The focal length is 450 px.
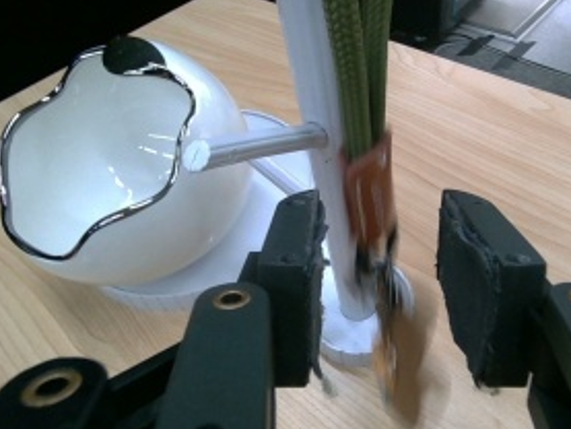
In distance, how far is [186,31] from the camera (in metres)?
0.485

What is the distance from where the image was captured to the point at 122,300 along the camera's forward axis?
0.911 ft

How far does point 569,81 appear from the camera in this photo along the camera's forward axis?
47.85 inches

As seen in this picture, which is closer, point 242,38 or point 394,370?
point 394,370

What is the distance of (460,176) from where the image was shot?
0.289m

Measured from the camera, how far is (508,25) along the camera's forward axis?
4.734 ft

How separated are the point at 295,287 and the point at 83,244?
0.520ft

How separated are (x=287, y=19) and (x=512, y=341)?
0.092 m

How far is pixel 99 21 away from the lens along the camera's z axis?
829 millimetres

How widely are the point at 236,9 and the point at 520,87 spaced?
320mm

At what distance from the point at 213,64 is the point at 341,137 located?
33.6 centimetres

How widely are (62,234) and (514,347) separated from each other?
0.253 m

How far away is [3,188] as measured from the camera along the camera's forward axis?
0.257 m

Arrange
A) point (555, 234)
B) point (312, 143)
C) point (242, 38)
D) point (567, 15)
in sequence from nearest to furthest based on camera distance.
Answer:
point (312, 143) → point (555, 234) → point (242, 38) → point (567, 15)

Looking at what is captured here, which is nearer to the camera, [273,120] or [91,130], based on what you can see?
[91,130]

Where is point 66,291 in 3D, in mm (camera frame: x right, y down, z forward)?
(-133, 47, 296)

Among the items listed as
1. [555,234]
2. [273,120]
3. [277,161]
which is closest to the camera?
[555,234]

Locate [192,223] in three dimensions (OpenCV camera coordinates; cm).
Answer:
(-4.3, 0.4, 22.0)

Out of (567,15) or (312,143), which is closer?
(312,143)

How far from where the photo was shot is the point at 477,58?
1.357 meters

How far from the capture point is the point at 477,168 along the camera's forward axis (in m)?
0.289

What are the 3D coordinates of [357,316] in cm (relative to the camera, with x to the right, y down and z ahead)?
(3.7, 5.1, 22.4)

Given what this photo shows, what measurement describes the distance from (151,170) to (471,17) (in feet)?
5.194
